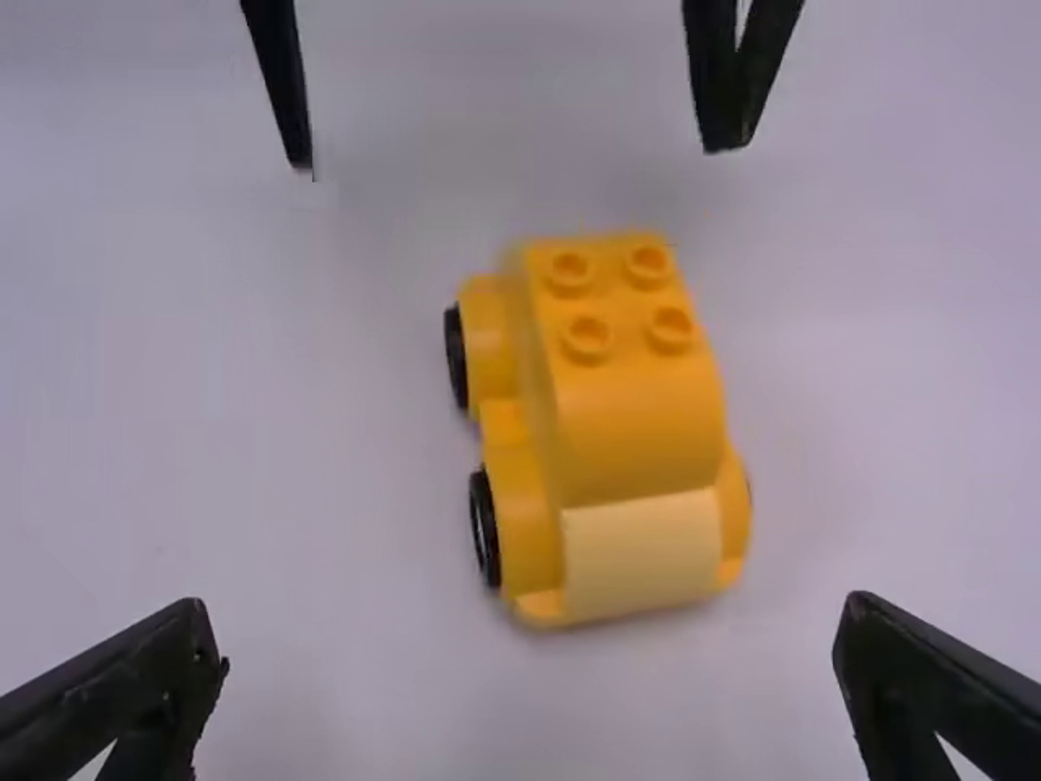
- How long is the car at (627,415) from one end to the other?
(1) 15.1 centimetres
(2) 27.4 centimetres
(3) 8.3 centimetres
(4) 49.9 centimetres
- 3
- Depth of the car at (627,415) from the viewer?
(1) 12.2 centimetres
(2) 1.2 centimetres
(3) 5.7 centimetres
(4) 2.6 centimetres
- 1
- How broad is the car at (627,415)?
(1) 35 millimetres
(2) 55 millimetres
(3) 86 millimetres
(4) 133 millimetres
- 2
